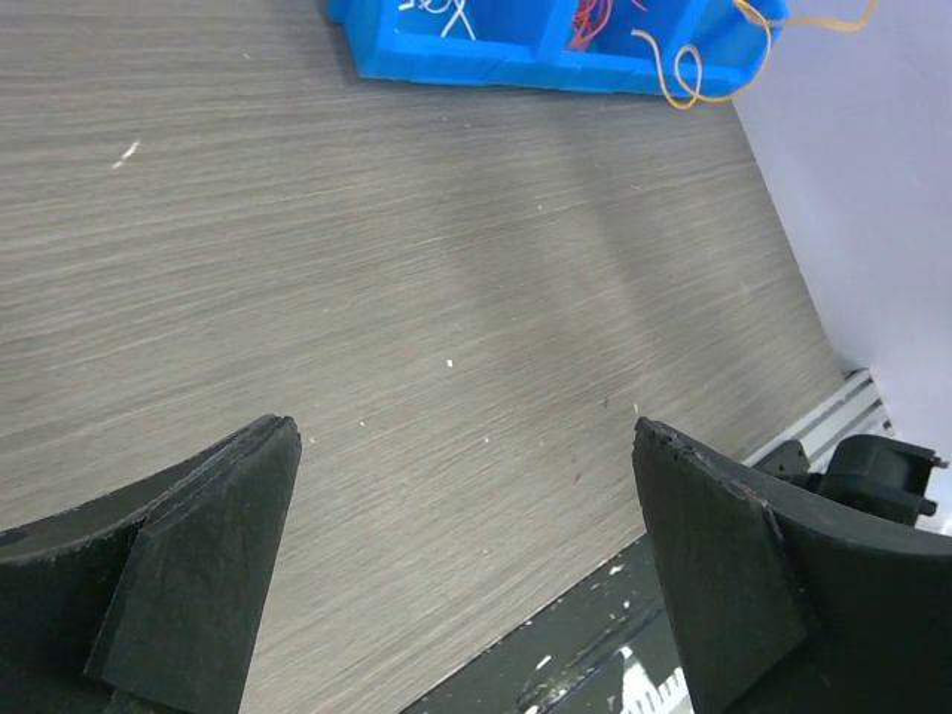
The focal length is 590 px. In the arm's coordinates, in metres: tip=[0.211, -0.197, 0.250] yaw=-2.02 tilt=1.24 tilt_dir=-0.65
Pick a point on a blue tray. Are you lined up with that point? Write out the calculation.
Blue tray: pixel (411, 43)
Spot straight below the gripper: (269, 495)
Offset right in the image ≈ 0.050 m
Offset up in the image ≈ 0.300 m
Image right, in the arm's axes = (cos(yaw), sin(yaw)) = (cos(-2.02), sin(-2.02)) = (-0.434, -0.901)
Image up, in the arm's axes = (-sin(yaw), cos(yaw)) = (0.901, -0.434)
Move = offset right × image right + offset up × image up = 0.050 × (-0.434, -0.901) + 0.300 × (0.901, -0.434) = (0.249, -0.175) m
Goal = tip + move = (0.211, -0.197) + (0.249, -0.175) = (0.460, -0.372) m
Length of the move = √(0.249² + (-0.175)²) = 0.304 m
Lined up (within 0.02 m)? 0.304 ≥ 0.02, so no
